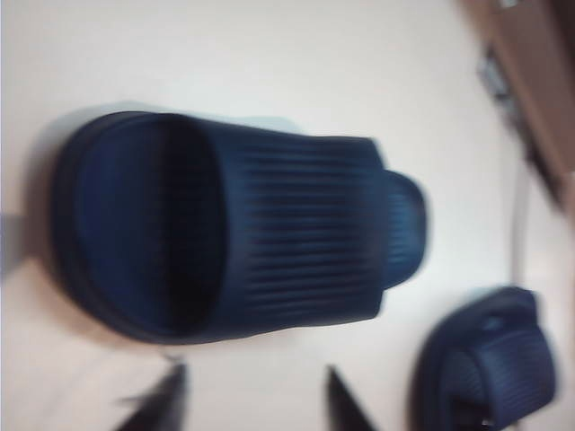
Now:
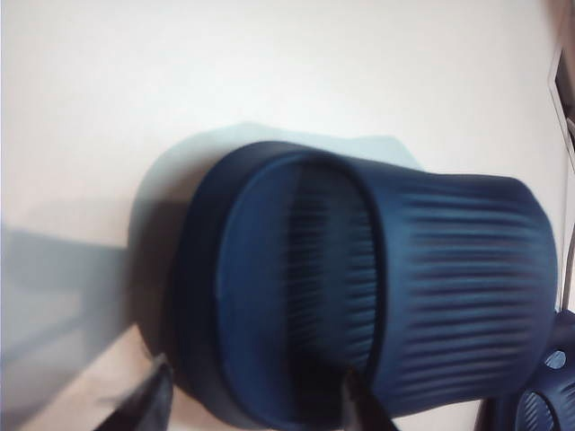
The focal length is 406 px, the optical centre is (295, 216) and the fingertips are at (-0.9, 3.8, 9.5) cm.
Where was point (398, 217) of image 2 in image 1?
[238, 164]
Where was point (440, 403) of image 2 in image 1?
[291, 323]
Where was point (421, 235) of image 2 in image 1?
[260, 181]
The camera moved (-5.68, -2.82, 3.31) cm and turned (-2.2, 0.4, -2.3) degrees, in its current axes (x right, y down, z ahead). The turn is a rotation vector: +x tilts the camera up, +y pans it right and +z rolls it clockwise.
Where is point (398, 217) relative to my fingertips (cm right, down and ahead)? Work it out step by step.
Same point in image 1: (238, 164)
Lens distortion: small
Corrected for the turn = (238, 164) rotated by (2.2, -0.4, 2.3) degrees = (237, 146)
Parallax in x = 237 − 398 = -161 px
Pixels from centre = 237 − 295 = -58 px
Depth = (focal length × move right − pixels from centre × move ahead) ÷ parallax = (406 × (-5.68) − (-58) × 3.31) ÷ (-161) = (-2306.08 − (-191.98)) ÷ (-161) = -2114.1 ÷ (-161) = 13.1 cm
Right of the camera = (x − centre x) × depth ÷ focal length = (398 − 295) × 13.1 ÷ 406 = 3.3 cm
Down from the camera = (y − centre y) × depth ÷ focal length = (217 − 216) × 13.1 ÷ 406 = 0.0 cm
Offset = (right, down, depth) − fingertips = (3.3, 0.0, 13.1) − (-0.9, 3.8, 9.5) = (4.2, -3.8, 3.6) cm
Between the fingers? no
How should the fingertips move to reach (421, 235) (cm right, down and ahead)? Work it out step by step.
Same point in image 1: (260, 181)
Lens distortion: small
Corrected for the turn = (260, 181) rotated by (2.2, -0.4, 2.3) degrees = (259, 164)
Parallax in x = 259 − 421 = -162 px
Pixels from centre = 259 − 295 = -36 px
Depth = (focal length × move right − pixels from centre × move ahead) ÷ parallax = (406 × (-5.68) − (-36) × 3.31) ÷ (-162) = (-2306.08 − (-119.16)) ÷ (-162) = -2186.92 ÷ (-162) = 13.5 cm
Right of the camera = (x − centre x) × depth ÷ focal length = (421 − 295) × 13.5 ÷ 406 = 4.2 cm
Down from the camera = (y − centre y) × depth ÷ focal length = (235 − 216) × 13.5 ÷ 406 = 0.6 cm
Offset = (right, down, depth) − fingertips = (4.2, 0.6, 13.5) − (-0.9, 3.8, 9.5) = (5.1, -3.2, 4.0) cm
Between the fingers? no
